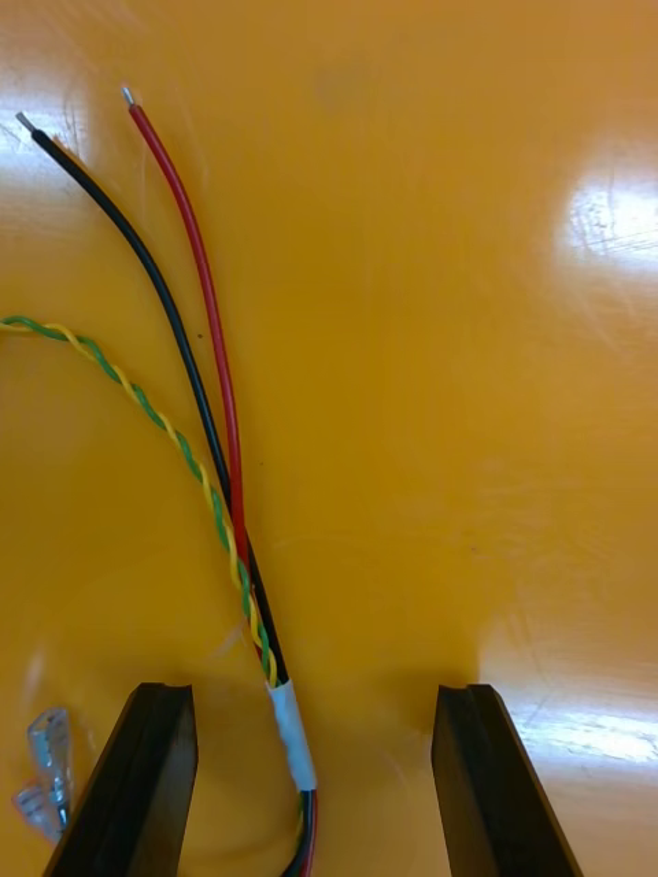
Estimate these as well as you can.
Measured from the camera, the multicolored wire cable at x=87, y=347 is 4 inches away.
